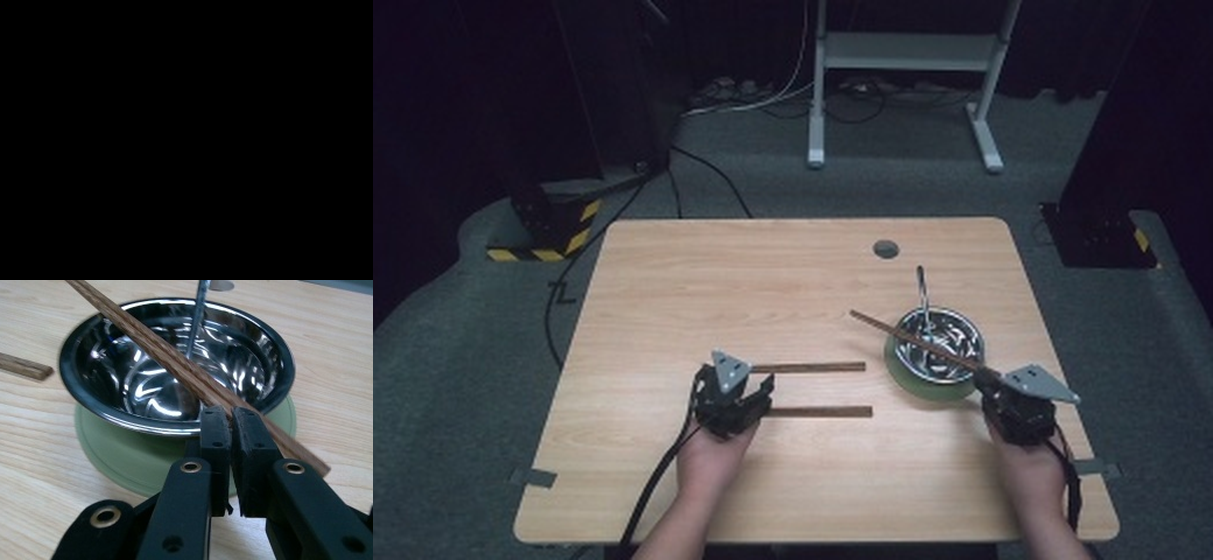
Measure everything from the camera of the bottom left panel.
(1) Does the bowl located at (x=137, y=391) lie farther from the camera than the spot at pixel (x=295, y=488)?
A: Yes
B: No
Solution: A
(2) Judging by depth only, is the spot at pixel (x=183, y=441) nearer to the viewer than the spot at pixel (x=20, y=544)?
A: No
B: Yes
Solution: A
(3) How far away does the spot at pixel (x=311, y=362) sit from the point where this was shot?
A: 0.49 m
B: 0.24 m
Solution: B
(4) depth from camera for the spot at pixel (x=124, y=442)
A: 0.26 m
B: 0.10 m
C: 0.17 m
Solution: C
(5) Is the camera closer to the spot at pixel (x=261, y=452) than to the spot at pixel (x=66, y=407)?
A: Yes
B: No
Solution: A
